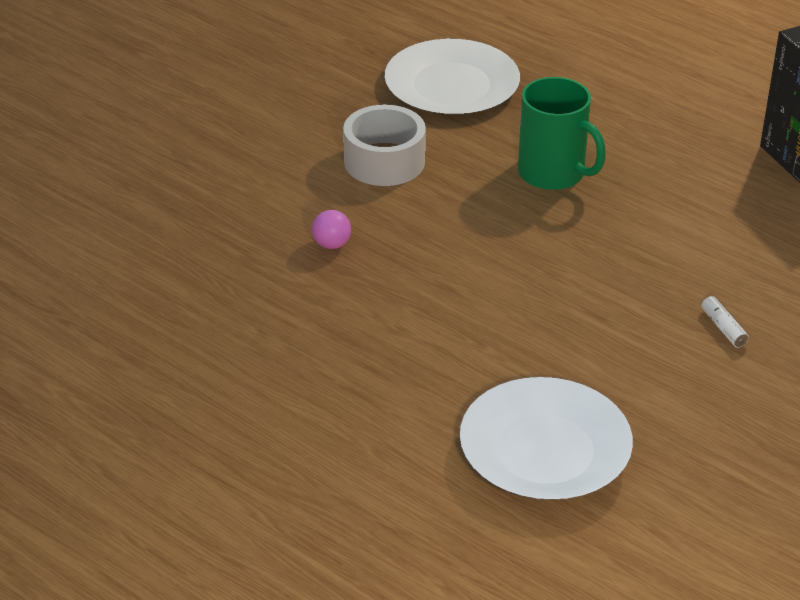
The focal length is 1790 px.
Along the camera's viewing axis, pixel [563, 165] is 2.04 metres out.
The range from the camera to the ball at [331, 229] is 1.94 metres.
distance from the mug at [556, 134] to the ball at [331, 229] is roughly 0.28 metres
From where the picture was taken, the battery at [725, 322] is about 1.86 metres away.
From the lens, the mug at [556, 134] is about 2.01 metres away.
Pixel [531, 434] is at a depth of 1.75 metres.
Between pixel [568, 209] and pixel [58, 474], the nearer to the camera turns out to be pixel [58, 474].
